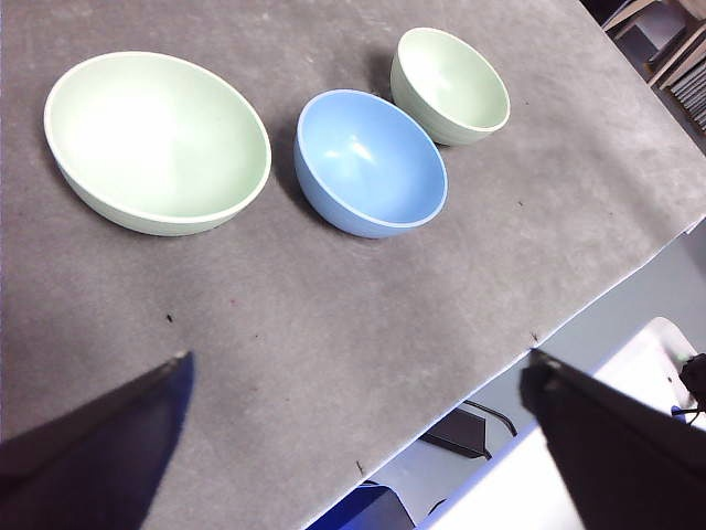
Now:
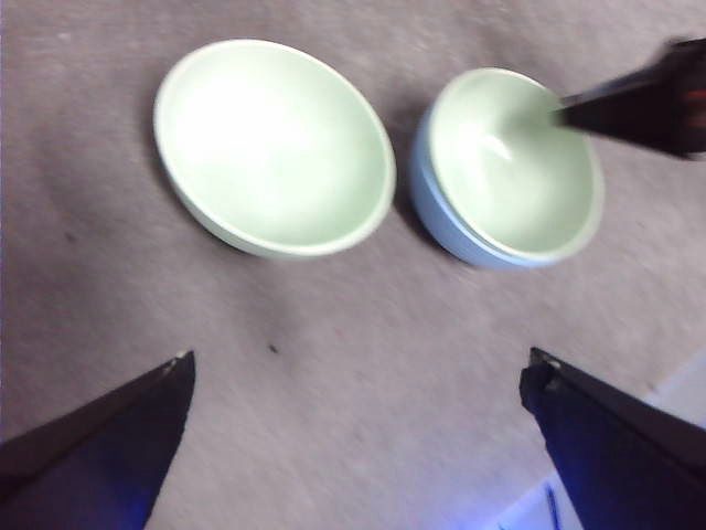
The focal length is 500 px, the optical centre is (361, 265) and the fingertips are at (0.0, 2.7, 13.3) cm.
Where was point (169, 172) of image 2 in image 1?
[61, 168]
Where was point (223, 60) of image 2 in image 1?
[108, 68]
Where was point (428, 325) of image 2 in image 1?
[320, 292]
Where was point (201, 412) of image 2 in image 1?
[99, 375]
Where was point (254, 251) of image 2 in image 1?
[149, 229]
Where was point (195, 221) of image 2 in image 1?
[90, 209]
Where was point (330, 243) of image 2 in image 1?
[222, 212]
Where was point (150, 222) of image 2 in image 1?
[47, 214]
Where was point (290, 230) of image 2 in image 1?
[184, 206]
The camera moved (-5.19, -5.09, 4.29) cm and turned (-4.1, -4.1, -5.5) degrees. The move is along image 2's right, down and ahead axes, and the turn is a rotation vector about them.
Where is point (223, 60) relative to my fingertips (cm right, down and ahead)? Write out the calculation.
Same point in image 1: (108, 68)
Lens distortion: small
With the camera's turn undone = (108, 68) rotated by (4.1, 4.1, 5.5) degrees = (165, 11)
Disparity in x = 165 − 223 = -58 px
Pixels from centre = 165 − 361 = -196 px
Depth = (focal length × move right − pixels from centre × move ahead) / disparity = (500 × (-5.19) − (-196) × 4.29) / (-58) = (-2595 − (-840.84)) / (-58) = -1754.16 / (-58) = 30.2 cm
Right of the camera = (x − centre x) × depth / focal length = (223 − 361) × 30.2 / 500 = -8.3 cm
Down from the camera = (y − centre y) × depth / focal length = (60 − 265) × 30.2 / 500 = -12.4 cm
Offset = (right, down, depth) − fingertips = (-8.3, -12.4, 30.2) − (0.0, 2.7, 13.3) = (-8.3, -15.1, 16.9) cm
Would closing now pinch that exact spot? no
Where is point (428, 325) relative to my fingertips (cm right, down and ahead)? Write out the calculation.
Same point in image 1: (320, 292)
Lens distortion: small
With the camera's turn undone = (320, 292) rotated by (4.1, 4.1, 5.5) degrees = (355, 254)
Disparity in x = 355 − 428 = -73 px
Pixels from centre = 355 − 361 = -6 px
Depth = (focal length × move right − pixels from centre × move ahead) / disparity = (500 × (-5.19) − (-6) × 4.29) / (-73) = (-2595 − (-25.74)) / (-73) = -2569.26 / (-73) = 35.2 cm
Right of the camera = (x − centre x) × depth / focal length = (428 − 361) × 35.2 / 500 = 4.7 cm
Down from the camera = (y − centre y) × depth / focal length = (325 − 265) × 35.2 / 500 = 4.2 cm
Offset = (right, down, depth) − fingertips = (4.7, 4.2, 35.2) − (0.0, 2.7, 13.3) = (4.7, 1.5, 21.9) cm
Would closing now pinch that exact spot? no
